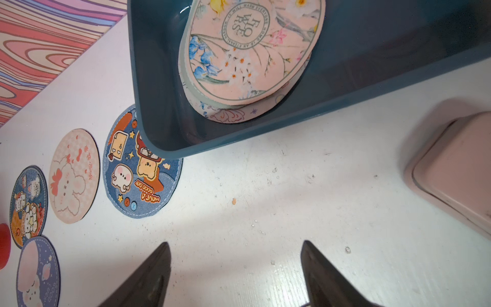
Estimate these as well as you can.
Q: After mirroring the image left-to-right, is the blue coaster at (140, 176) on the right or left side?
A: right
Q: Looking at a transparency of this image from the side where it reads correctly, is the blue coaster at (140, 176) to the right or left?
A: left
